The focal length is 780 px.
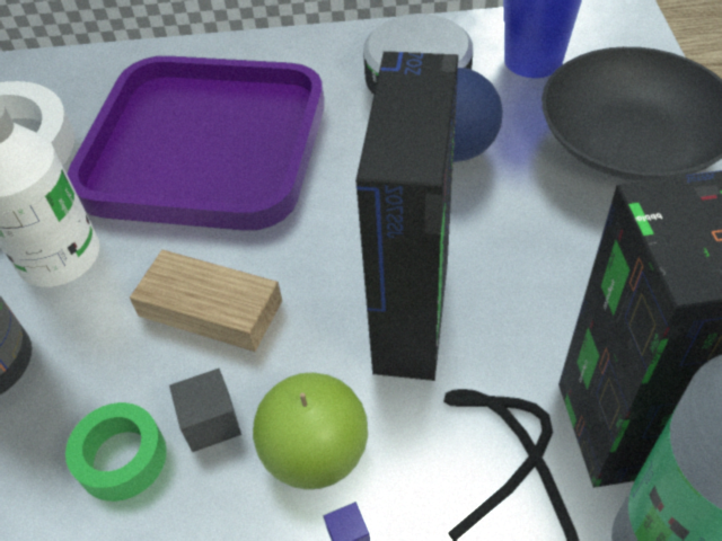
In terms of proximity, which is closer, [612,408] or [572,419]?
[612,408]

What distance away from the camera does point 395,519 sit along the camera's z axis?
407 mm

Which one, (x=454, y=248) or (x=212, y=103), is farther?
(x=212, y=103)

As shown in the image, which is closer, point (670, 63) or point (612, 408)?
point (612, 408)

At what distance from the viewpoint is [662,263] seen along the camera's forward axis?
0.292 m

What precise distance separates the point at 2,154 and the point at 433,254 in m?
0.257

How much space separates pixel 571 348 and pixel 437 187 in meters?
0.140

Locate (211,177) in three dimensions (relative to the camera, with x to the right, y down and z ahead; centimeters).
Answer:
(-10.9, -6.8, 56.6)

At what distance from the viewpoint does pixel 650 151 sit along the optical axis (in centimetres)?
55.6

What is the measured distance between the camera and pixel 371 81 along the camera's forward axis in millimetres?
601

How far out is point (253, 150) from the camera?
22.87 inches

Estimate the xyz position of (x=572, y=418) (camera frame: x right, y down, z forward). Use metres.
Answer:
(0.117, 0.082, 0.430)

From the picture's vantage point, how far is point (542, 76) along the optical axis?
61.7cm

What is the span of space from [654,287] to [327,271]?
0.831ft

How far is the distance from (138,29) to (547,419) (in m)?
0.796

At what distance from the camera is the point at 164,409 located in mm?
454

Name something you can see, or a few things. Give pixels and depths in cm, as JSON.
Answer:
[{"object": "cube", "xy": [204, 410], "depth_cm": 41.9}, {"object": "tray", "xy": [201, 143], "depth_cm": 58.9}]

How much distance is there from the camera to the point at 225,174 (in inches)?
22.33
